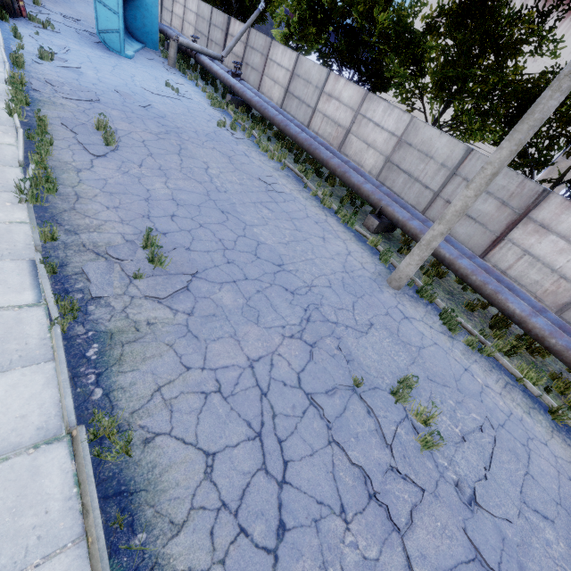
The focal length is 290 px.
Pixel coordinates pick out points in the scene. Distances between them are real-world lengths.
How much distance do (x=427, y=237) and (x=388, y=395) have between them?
168 inches

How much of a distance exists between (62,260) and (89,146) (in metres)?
4.55

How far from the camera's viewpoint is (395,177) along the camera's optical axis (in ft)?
42.3

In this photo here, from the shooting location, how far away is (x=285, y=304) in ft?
19.9

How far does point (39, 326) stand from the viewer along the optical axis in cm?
387

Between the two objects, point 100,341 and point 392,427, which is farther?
point 392,427

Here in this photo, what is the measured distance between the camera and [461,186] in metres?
10.9

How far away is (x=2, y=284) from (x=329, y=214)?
9097mm

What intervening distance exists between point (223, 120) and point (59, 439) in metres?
13.8

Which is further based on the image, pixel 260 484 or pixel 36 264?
pixel 36 264

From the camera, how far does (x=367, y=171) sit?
14.0 meters

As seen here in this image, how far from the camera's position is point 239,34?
1897 cm

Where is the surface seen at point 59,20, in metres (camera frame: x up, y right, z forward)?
(15.25, -13.00, 16.41)

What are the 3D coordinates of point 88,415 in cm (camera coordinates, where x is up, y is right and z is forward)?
(-153, -232, 336)

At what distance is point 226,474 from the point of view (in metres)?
3.46

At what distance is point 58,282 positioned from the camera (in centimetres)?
445

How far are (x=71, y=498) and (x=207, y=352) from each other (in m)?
2.19

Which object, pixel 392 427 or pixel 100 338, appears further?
pixel 392 427

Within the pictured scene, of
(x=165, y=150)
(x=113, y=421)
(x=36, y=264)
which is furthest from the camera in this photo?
(x=165, y=150)

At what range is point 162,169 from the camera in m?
8.34

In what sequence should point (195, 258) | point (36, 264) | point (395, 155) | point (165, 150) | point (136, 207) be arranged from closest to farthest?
point (36, 264) → point (195, 258) → point (136, 207) → point (165, 150) → point (395, 155)

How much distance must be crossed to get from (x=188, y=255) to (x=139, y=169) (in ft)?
12.4

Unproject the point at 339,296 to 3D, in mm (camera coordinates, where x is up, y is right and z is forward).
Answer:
(-276, 1335, 7059)
